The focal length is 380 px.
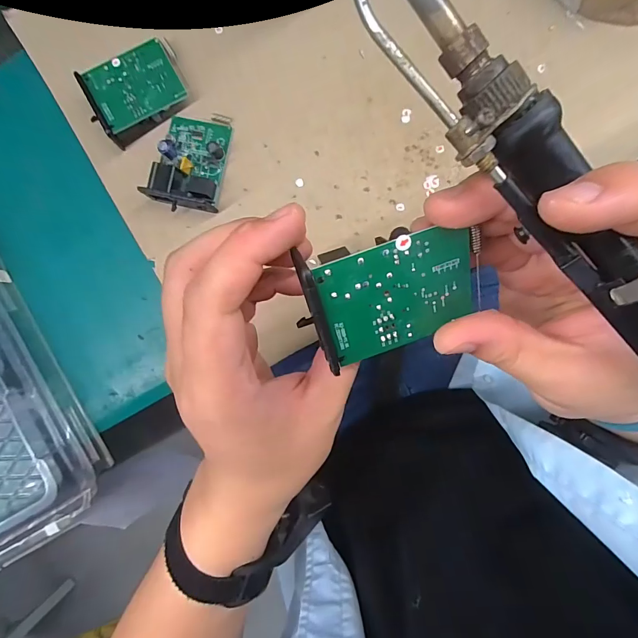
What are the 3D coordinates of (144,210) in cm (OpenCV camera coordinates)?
(-13.7, -8.5, 30.1)

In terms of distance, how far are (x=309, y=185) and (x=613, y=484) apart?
10.36 inches

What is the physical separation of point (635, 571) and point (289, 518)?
18.7 centimetres

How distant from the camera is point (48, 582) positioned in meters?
1.16

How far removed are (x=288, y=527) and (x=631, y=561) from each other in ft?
0.61

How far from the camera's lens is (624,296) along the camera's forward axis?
130 millimetres

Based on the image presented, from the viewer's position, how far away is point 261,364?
225 millimetres

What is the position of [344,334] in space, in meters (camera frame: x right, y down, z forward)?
(0.010, 0.006, 0.159)

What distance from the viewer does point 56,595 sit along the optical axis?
1.11 metres

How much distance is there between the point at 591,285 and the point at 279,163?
0.23 metres

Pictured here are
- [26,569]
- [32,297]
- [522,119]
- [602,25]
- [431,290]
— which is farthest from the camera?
[26,569]

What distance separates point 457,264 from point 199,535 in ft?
0.65

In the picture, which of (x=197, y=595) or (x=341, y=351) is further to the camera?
(x=197, y=595)

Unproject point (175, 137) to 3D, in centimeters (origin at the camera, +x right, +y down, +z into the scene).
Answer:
(-11.0, -14.0, 29.4)

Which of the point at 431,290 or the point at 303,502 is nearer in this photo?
the point at 431,290

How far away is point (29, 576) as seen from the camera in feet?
3.70

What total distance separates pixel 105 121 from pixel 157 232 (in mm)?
85

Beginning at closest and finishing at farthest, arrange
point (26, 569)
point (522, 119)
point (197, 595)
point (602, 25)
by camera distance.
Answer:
point (522, 119) < point (197, 595) < point (602, 25) < point (26, 569)

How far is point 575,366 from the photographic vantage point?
159 millimetres

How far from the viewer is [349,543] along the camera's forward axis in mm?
282

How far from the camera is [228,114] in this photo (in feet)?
0.96

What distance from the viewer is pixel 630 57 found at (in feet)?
0.85
